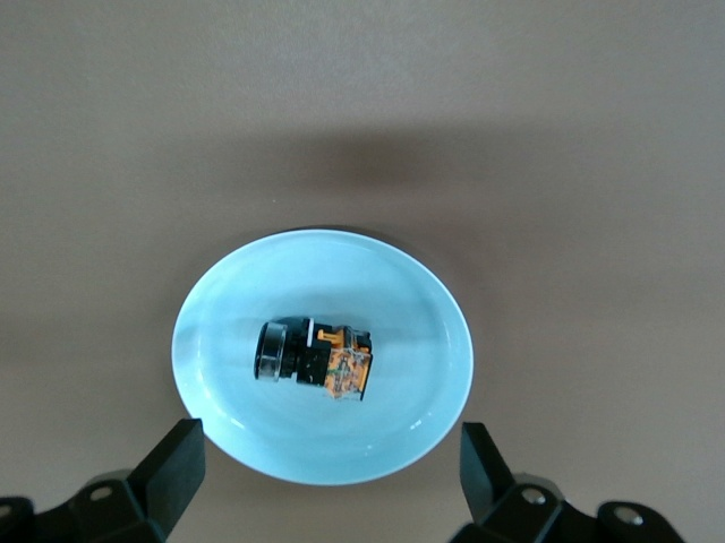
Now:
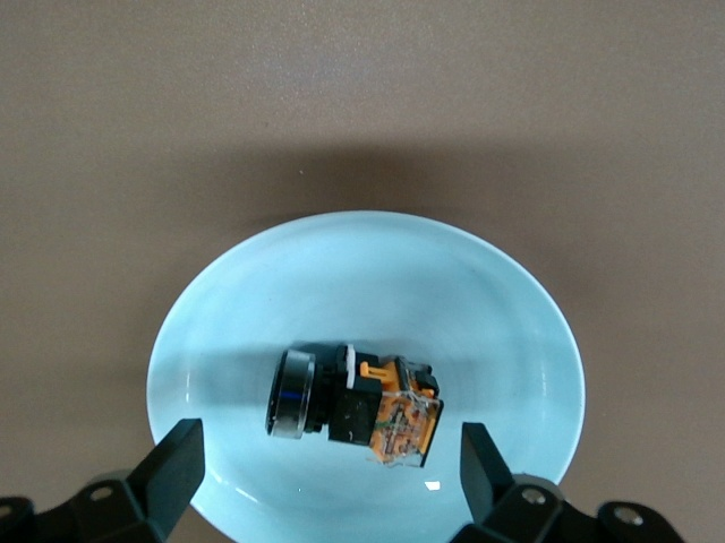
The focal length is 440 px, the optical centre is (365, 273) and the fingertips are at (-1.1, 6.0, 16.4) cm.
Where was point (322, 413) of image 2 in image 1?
[291, 363]
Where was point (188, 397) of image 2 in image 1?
[199, 354]
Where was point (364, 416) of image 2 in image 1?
[319, 365]
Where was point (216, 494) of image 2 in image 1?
[218, 422]
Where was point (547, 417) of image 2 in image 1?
[452, 367]
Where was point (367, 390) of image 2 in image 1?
[321, 348]
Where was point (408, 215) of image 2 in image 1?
[356, 234]
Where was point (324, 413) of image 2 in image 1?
[293, 363]
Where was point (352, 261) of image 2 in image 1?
[314, 260]
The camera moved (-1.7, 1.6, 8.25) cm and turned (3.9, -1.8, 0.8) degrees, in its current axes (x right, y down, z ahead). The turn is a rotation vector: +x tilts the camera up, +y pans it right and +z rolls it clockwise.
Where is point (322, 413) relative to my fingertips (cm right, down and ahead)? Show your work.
Same point in image 1: (291, 363)
Lens distortion: small
With the camera's turn undone = (291, 363) rotated by (-3.9, 1.8, -0.8) degrees = (306, 395)
Disparity in y = 395 - 413 = -18 px
Pixels from centre = 395 - 273 = 122 px
Depth = (focal length * move down - pixels from centre * move ahead) / disparity = (440 * 1.6 - 122 * 8.25) / (-18) = (704 - 1006.5) / (-18) = -302.5 / (-18) = 16.8 cm
Right of the camera = (x - centre x) * depth / focal length = (322 - 365) * 16.8 / 440 = -1.6 cm
Down from the camera = (y - centre y) * depth / focal length = (413 - 273) * 16.8 / 440 = 5.3 cm
Offset = (right, down, depth) - fingertips = (-1.6, 5.3, 16.8) - (-1.1, 6.0, 16.4) = (-0.5, -0.7, 0.4) cm
Would closing now pinch that exact spot? maybe
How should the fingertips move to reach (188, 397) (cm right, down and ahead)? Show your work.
Same point in image 1: (199, 354)
Lens distortion: small
With the camera's turn undone = (199, 354) rotated by (-3.9, 1.8, -0.8) degrees = (214, 387)
Disparity in x = 214 - 188 = 26 px
Pixels from centre = 214 - 365 = -151 px
Depth = (focal length * move right - pixels from centre * move ahead) / disparity = (440 * (-1.7) - (-151) * 8.25) / 26 = (-748 - (-1245.75)) / 26 = 497.75 / 26 = 19.1 cm
Right of the camera = (x - centre x) * depth / focal length = (188 - 365) * 19.1 / 440 = -7.7 cm
Down from the camera = (y - centre y) * depth / focal length = (397 - 273) * 19.1 / 440 = 5.4 cm
Offset = (right, down, depth) - fingertips = (-7.7, 5.4, 19.1) - (-1.1, 6.0, 16.4) = (-6.6, -0.6, 2.7) cm
Would closing now pinch that exact spot? no
